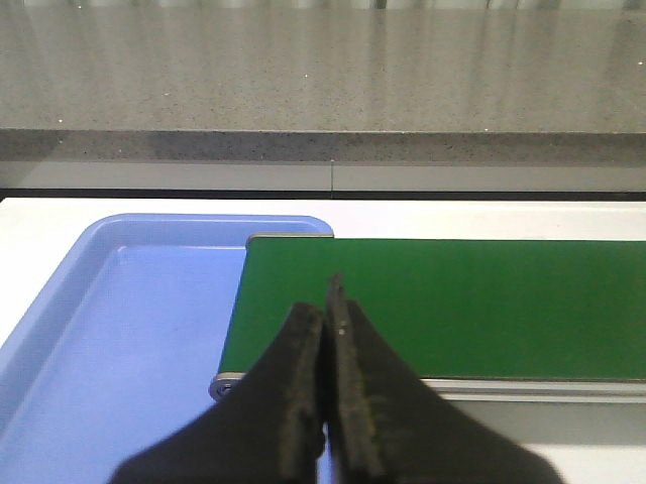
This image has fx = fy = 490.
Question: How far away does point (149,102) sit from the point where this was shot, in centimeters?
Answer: 63.7 centimeters.

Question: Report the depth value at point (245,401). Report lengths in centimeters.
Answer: 7.4 centimeters.

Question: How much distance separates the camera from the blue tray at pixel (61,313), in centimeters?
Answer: 44.2 centimeters.

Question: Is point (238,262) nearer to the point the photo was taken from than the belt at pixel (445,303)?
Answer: No.

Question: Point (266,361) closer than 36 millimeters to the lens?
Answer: No.

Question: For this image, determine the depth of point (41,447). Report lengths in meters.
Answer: 0.351 meters.

